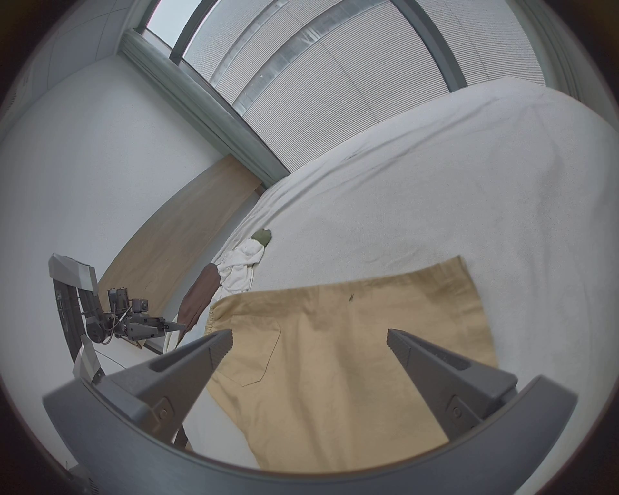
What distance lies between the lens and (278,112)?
1002 mm

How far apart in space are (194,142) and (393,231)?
162.9 centimetres

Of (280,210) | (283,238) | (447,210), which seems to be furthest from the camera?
(280,210)

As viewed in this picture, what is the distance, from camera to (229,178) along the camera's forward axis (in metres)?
1.196

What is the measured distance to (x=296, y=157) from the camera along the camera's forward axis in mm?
1235

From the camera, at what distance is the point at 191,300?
53.1 centimetres

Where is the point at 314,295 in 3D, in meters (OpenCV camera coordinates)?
(0.008, 0.069, 0.238)

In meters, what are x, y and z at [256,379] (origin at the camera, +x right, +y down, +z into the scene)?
(-0.076, 0.191, 0.198)

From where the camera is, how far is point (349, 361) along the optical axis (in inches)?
6.18

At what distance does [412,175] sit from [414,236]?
0.537ft

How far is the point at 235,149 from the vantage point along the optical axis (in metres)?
1.171

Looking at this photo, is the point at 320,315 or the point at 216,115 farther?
the point at 216,115

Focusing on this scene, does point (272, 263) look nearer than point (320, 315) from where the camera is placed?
No

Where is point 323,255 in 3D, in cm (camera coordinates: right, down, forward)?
(2.7, 1.3, 31.0)

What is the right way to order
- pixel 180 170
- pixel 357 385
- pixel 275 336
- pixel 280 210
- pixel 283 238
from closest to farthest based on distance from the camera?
pixel 357 385 → pixel 275 336 → pixel 283 238 → pixel 280 210 → pixel 180 170

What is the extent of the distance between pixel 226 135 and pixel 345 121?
0.900 meters

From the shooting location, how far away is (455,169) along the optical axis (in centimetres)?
21.6

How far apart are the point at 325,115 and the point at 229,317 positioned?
1242mm

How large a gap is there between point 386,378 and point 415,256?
140 mm

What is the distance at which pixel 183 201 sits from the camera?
92.0cm

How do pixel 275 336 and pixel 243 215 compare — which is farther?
pixel 243 215

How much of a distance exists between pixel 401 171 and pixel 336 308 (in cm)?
31.6

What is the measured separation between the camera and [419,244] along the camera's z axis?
0.189 meters
